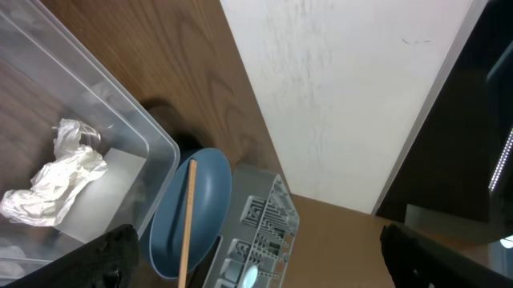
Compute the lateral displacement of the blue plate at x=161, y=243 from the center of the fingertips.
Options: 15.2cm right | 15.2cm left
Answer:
15.2cm left
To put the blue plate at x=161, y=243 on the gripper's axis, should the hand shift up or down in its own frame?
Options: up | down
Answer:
down
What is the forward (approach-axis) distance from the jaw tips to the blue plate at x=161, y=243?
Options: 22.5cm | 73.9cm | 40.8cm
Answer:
22.5cm
